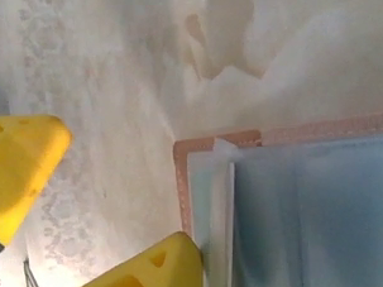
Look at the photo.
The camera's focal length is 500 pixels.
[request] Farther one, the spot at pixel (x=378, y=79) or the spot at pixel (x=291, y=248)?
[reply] the spot at pixel (x=291, y=248)
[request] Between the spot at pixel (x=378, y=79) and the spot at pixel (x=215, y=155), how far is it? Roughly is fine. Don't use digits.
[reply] six centimetres
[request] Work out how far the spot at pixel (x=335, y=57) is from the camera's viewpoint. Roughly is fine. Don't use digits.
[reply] ten centimetres
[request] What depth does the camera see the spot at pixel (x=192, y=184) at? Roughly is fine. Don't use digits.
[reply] seventeen centimetres
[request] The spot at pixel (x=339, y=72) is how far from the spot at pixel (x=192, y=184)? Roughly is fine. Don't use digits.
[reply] eight centimetres
